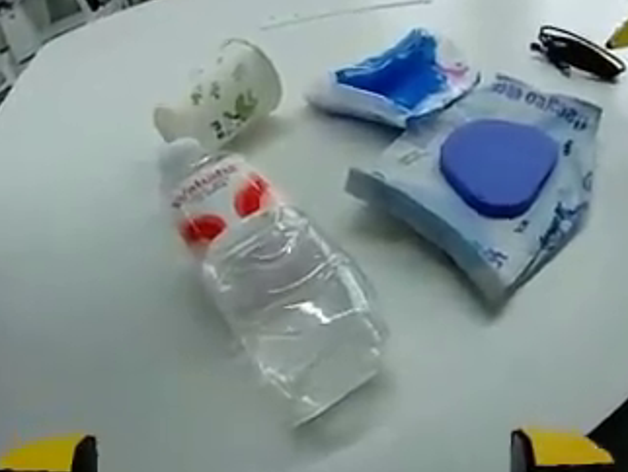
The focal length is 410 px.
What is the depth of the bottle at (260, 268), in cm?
16.7
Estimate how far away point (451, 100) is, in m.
0.28
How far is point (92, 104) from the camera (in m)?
0.42
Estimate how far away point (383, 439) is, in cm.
15.3
